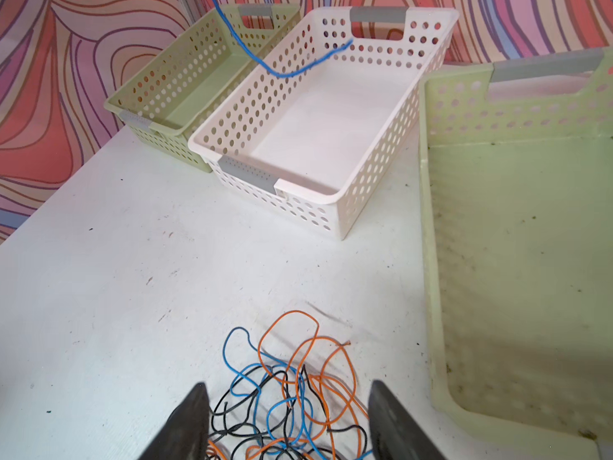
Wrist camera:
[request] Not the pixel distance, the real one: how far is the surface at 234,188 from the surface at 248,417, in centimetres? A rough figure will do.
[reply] From the surface at 234,188 to the surface at 248,417 it is 25 centimetres.
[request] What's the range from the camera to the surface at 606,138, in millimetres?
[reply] From where the picture was taken, the surface at 606,138 is about 314 millimetres away.
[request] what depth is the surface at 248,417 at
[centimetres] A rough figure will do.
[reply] The camera is separated from the surface at 248,417 by 24 centimetres.
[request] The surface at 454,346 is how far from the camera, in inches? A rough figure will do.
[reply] Looking through the camera, the surface at 454,346 is about 9 inches away.
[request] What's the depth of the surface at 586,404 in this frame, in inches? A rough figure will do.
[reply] The camera sees the surface at 586,404 at a depth of 8 inches.
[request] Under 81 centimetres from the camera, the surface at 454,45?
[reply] Yes
